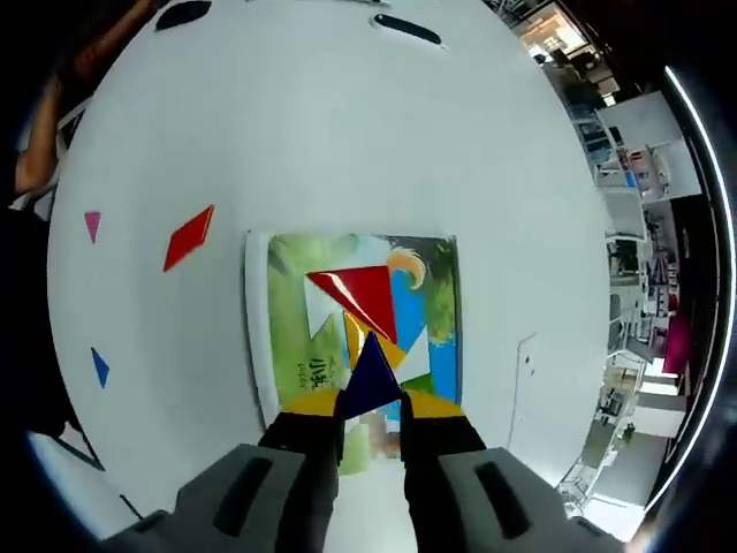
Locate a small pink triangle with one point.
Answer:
(91, 224)

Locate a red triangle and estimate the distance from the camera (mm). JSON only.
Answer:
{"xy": [359, 294], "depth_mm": 175}

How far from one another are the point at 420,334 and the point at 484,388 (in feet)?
0.470

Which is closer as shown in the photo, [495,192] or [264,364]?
[264,364]

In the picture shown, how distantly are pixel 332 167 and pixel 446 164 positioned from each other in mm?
130

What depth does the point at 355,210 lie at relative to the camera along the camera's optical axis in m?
0.199

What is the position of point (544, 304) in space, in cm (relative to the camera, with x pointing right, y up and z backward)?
(26.7, -4.1, -30.7)

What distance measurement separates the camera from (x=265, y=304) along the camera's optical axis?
0.149m

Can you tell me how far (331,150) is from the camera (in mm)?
193

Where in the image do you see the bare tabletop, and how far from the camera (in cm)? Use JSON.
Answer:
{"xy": [346, 127], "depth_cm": 19.9}

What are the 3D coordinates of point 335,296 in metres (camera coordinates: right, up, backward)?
(-0.025, -0.013, -0.168)

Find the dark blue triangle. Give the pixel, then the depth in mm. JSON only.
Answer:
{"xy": [371, 380], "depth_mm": 114}

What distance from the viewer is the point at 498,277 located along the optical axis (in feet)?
0.861

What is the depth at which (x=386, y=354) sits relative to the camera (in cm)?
17.8

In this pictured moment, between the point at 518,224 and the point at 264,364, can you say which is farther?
the point at 518,224

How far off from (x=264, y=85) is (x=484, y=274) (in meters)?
0.312

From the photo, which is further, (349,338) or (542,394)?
(542,394)

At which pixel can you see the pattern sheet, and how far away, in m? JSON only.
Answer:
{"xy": [432, 294], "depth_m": 0.197}

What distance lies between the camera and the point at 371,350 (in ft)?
0.391

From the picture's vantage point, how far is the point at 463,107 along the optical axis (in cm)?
26.5

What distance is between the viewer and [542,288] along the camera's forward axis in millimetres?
306

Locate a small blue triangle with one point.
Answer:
(100,368)

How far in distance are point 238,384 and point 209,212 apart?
5.38 inches
